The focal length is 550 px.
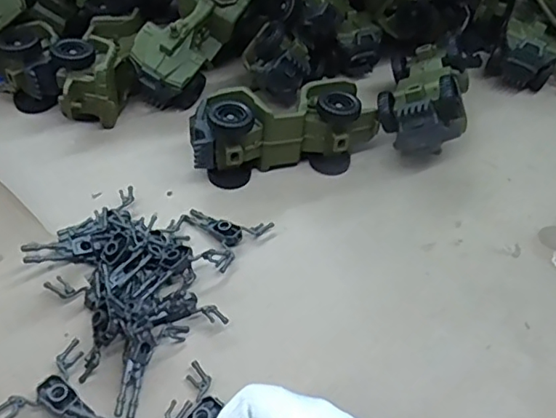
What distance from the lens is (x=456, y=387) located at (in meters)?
0.414

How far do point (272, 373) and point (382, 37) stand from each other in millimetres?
502

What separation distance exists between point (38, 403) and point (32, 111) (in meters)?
0.380

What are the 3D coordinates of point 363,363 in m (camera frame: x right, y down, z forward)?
(0.066, 0.120, 0.425)

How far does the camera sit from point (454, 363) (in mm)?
427

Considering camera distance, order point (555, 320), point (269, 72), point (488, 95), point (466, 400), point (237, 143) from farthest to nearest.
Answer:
1. point (488, 95)
2. point (269, 72)
3. point (237, 143)
4. point (555, 320)
5. point (466, 400)

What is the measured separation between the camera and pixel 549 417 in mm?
402

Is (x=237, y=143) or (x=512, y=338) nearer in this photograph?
(x=512, y=338)

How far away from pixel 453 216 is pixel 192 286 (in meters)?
0.269

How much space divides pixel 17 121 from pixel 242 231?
11.65 inches

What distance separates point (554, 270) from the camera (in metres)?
0.510

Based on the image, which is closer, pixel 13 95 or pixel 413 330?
pixel 413 330

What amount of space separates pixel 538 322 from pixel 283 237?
0.233m

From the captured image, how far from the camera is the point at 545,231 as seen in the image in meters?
0.545

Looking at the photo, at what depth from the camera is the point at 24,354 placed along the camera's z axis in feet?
1.374

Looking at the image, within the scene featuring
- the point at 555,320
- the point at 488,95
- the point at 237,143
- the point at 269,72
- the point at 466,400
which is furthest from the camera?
the point at 488,95

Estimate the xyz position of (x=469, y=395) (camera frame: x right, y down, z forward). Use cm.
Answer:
(14.4, 14.0, 41.0)

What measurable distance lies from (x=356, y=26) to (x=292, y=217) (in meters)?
0.334

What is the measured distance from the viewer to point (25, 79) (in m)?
0.615

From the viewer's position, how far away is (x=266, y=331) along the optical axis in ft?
1.457

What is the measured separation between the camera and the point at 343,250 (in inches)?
19.97

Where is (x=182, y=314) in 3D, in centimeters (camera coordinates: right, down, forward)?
(-7.6, 8.4, 44.1)
